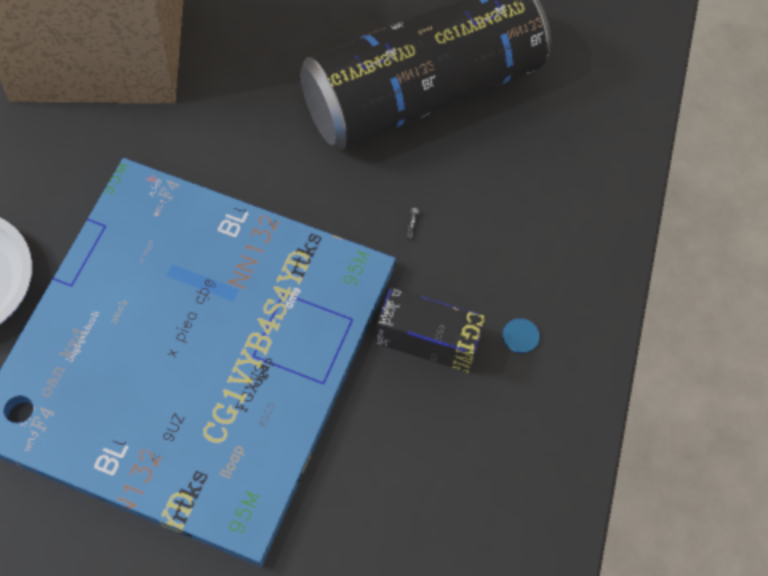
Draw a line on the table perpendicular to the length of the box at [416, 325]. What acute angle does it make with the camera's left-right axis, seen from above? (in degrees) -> ~76 deg
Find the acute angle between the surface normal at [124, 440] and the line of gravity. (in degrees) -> ~0 deg
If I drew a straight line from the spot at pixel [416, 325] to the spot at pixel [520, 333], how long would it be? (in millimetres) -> ~61 mm
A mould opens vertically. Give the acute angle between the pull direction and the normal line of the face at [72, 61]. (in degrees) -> ~90 deg
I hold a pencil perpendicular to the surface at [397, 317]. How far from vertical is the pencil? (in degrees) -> ~0 deg
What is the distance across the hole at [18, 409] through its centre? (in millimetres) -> ~15 mm
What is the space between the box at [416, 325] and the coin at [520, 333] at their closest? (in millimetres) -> ~11 mm
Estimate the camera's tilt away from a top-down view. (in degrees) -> ~26 deg
